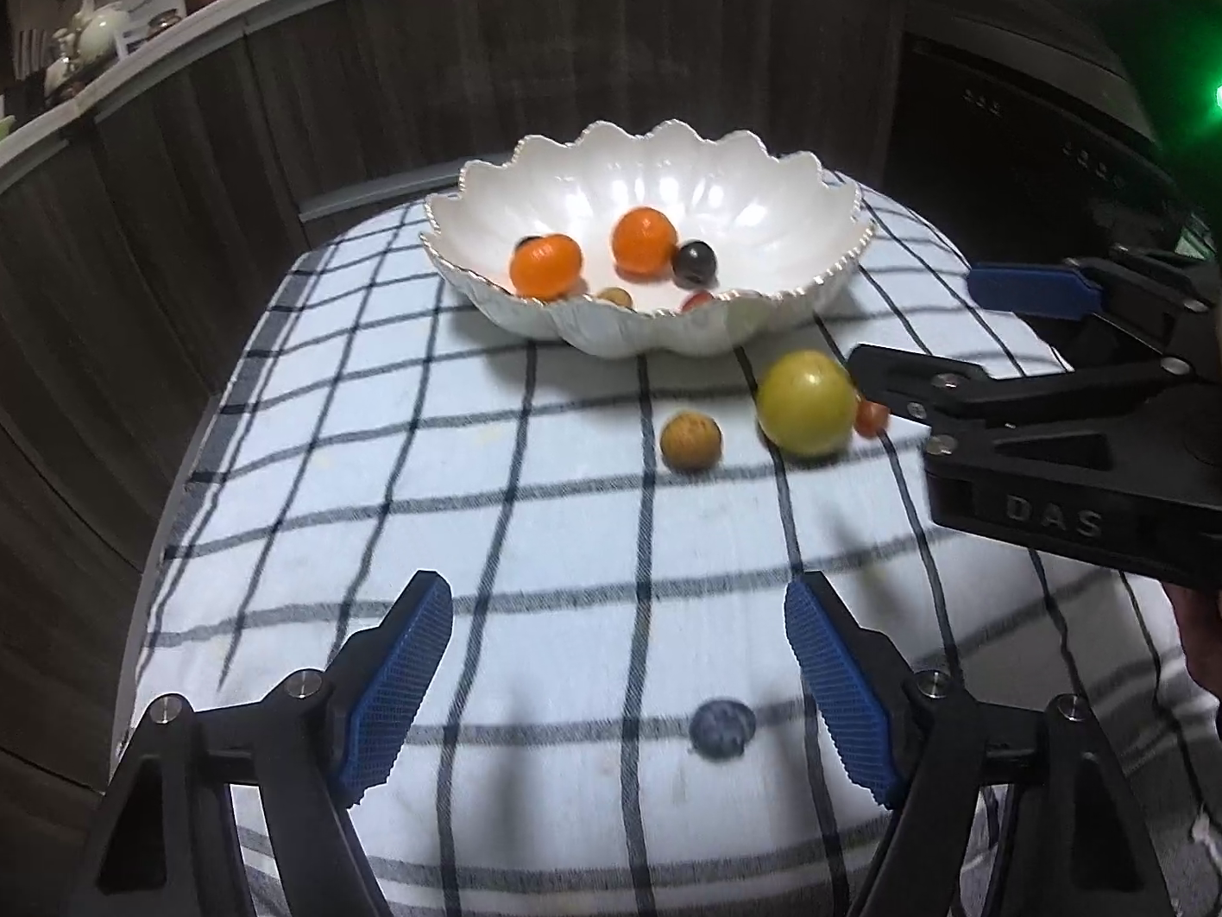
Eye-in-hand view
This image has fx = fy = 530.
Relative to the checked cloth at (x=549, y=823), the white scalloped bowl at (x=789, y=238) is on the right in the image.
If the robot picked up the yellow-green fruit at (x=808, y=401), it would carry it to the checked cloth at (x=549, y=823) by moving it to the left in the frame.
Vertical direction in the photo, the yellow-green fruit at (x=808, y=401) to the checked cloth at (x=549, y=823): down.
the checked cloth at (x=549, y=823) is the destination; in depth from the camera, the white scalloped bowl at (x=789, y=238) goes closer
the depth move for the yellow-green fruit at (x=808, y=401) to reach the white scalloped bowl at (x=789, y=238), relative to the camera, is farther
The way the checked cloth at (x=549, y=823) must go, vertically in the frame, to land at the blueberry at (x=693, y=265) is up.
